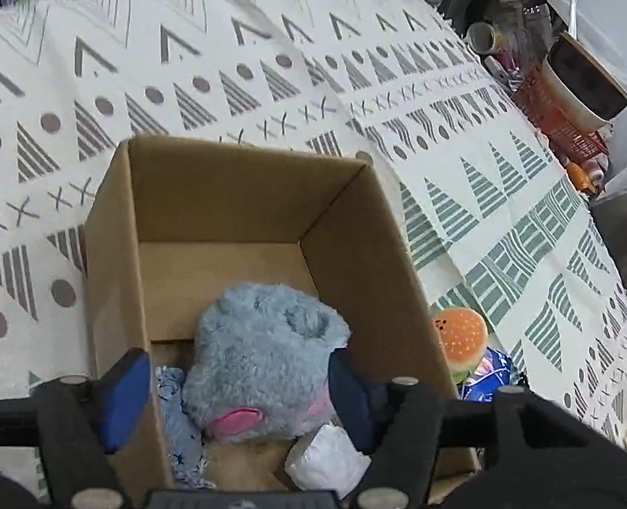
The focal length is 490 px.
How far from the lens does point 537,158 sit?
2.104 feet

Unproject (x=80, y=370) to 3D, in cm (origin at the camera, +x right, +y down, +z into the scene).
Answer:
(-12.6, 6.5, 24.2)

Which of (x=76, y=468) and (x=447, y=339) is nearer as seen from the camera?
(x=76, y=468)

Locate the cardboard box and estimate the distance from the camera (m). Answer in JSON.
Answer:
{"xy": [239, 206], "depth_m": 0.292}

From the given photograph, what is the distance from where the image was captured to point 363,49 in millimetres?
527

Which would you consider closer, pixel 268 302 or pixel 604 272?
pixel 268 302

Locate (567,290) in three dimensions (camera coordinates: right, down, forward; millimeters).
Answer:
(309, 44, 530)

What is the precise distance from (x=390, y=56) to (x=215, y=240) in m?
0.360

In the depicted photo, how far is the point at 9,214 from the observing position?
0.254 metres

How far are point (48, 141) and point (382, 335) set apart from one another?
0.251 metres

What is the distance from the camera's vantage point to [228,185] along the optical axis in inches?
10.68

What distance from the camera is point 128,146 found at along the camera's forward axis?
220 millimetres

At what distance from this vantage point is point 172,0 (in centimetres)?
39.9

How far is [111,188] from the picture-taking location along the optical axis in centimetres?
22.0

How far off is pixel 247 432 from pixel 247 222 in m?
0.139

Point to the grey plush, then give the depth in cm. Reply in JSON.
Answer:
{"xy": [265, 356], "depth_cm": 21.9}

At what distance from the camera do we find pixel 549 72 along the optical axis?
66.0 centimetres

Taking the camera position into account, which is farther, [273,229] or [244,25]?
[244,25]

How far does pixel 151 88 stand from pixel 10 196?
0.147 meters
